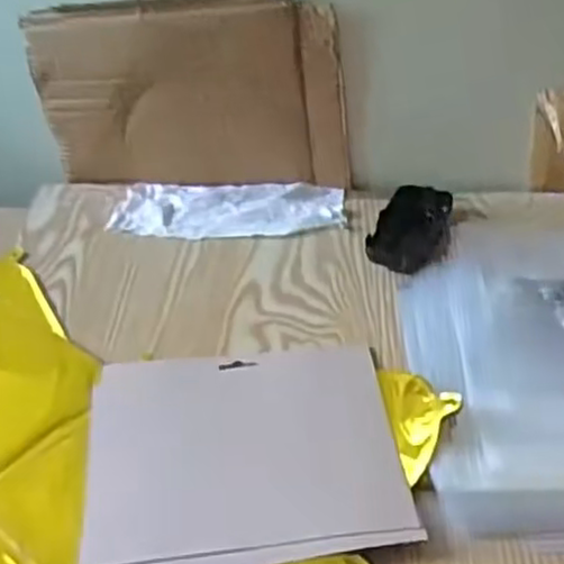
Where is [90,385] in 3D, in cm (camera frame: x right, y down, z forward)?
(-13.7, 7.4, 57.0)

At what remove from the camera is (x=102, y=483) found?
0.501 metres

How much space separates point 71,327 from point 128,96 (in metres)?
0.251

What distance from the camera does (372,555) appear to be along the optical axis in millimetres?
453

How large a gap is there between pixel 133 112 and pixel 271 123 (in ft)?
0.447

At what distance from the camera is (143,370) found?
22.96 inches

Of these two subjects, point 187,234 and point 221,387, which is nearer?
point 221,387

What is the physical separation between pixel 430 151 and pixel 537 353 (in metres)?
0.275

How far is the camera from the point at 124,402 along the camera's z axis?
55.5 centimetres

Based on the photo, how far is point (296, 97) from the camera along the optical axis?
0.726 metres

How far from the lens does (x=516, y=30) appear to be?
2.364 feet

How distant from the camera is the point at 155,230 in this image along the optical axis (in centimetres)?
72.5

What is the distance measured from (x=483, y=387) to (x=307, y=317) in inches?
5.95

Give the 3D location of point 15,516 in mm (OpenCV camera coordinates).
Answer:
(-162, 142, 487)

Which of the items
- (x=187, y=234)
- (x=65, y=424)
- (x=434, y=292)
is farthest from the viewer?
(x=187, y=234)

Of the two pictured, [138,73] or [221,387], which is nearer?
[221,387]

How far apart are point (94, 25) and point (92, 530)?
445 millimetres

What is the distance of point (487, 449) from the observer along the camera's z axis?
0.499 metres

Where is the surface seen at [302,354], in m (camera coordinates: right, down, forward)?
(0.016, 0.054, 0.594)

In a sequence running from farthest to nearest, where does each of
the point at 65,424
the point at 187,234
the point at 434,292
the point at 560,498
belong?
the point at 187,234 → the point at 434,292 → the point at 65,424 → the point at 560,498

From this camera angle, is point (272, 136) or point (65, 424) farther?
point (272, 136)

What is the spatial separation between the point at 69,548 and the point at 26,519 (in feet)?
0.122

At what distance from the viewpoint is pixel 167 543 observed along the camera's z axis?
46.8 centimetres
